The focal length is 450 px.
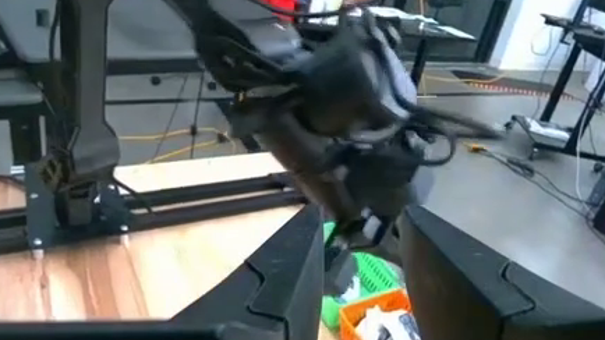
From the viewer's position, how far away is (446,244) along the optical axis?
81 mm

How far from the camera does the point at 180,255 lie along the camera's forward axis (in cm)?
67.0

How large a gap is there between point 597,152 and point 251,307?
12.580 feet

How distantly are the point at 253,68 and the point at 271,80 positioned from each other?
1.7cm

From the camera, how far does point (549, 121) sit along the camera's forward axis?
11.676 feet

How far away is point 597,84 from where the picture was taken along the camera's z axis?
3.047 meters

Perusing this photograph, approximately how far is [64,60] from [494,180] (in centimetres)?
291.1

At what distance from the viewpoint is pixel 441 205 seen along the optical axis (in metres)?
2.579

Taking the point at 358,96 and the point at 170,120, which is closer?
the point at 358,96

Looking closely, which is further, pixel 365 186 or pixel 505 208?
pixel 505 208

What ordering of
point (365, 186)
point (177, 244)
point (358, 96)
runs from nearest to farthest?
point (358, 96)
point (365, 186)
point (177, 244)

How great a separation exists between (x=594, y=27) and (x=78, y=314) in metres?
3.643

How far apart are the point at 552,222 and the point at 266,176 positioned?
2.373 m

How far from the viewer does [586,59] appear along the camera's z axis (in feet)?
12.209

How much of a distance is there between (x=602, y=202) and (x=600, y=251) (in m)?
0.345

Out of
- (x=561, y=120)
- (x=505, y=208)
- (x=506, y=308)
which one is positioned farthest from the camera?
(x=561, y=120)

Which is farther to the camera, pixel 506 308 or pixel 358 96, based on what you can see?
pixel 358 96

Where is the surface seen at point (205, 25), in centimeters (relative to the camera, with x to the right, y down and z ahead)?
(-7.7, -11.6, 35.9)

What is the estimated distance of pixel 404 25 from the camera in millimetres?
2825

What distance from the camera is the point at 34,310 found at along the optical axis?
21.72 inches

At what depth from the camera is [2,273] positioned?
587mm

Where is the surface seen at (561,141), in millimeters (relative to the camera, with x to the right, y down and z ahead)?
(1931, -212, 3255)

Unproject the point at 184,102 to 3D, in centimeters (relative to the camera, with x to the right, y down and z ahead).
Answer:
(-77.4, -45.0, 300.9)
